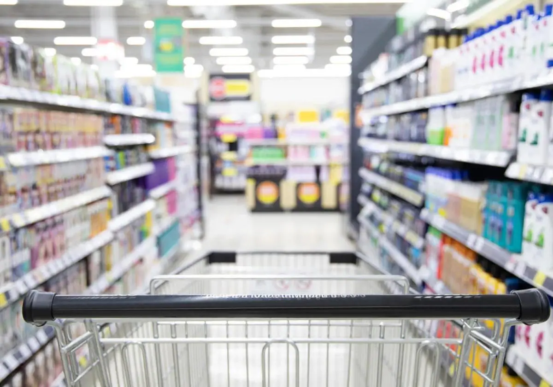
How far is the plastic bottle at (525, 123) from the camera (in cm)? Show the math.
Endpoints: (531, 92), (519, 162)
True size: about 31.5 cm
Size in pixels = sqrt((531 - 519)^2 + (162 - 92)^2) = 71 px
Focal length: about 480 px
Depth = focal length * true size / size in pixels = 480 * 31.5 / 71 = 213.0 cm
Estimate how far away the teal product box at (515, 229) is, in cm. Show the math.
Endpoints: (516, 199), (512, 252)
True size: about 25.0 cm
Size in pixels = sqrt((516 - 512)^2 + (252 - 199)^2) = 53 px
Depth = focal length * true size / size in pixels = 480 * 25.0 / 53 = 226.4 cm
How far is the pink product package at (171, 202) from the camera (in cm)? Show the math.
Endpoints: (170, 191), (173, 214)
True size: about 29.7 cm
Size in pixels = sqrt((173 - 170)^2 + (214 - 191)^2) = 23 px
Depth = focal length * true size / size in pixels = 480 * 29.7 / 23 = 619.8 cm
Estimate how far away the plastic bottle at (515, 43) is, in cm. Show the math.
Endpoints: (516, 18), (514, 76)
True size: about 27.2 cm
Size in pixels = sqrt((516 - 514)^2 + (76 - 18)^2) = 58 px
Depth = focal length * true size / size in pixels = 480 * 27.2 / 58 = 225.1 cm
